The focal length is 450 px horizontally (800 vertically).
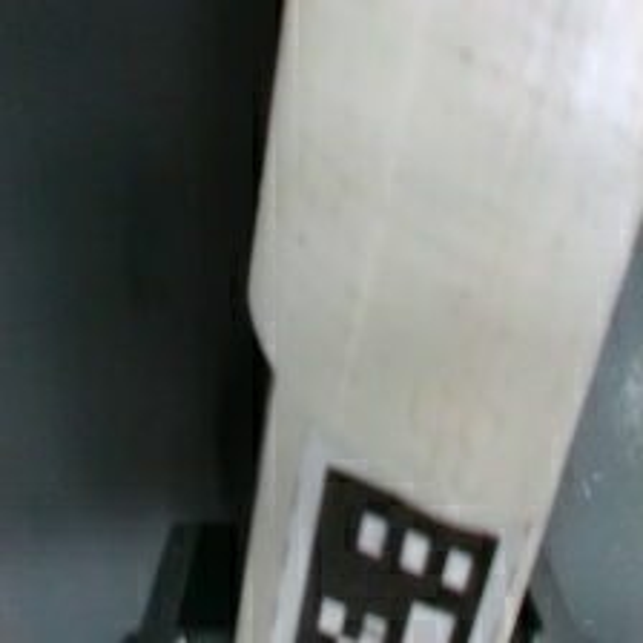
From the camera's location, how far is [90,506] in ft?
0.28

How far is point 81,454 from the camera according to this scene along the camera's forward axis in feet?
0.27

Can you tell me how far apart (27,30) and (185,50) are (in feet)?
0.08

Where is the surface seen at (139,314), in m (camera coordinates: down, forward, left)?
(0.000, 0.079, 0.033)

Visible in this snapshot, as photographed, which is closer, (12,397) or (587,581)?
(12,397)

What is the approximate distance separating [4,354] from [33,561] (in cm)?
2.4

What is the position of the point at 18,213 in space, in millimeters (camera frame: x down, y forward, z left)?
(-9, 74, 50)

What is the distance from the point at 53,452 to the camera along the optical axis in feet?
0.27

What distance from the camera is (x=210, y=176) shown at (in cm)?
7.7

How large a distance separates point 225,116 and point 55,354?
0.123 ft

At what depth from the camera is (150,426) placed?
0.08 m

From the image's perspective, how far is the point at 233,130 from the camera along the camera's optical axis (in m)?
0.08

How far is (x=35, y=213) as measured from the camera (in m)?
0.07

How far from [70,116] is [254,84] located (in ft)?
0.10

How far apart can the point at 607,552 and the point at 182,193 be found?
0.10 meters

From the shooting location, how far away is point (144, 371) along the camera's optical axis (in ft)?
0.27

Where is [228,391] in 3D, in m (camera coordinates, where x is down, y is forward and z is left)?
(0.008, 0.085, 0.018)

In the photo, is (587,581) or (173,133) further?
(587,581)

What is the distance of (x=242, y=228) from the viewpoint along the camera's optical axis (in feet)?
0.26
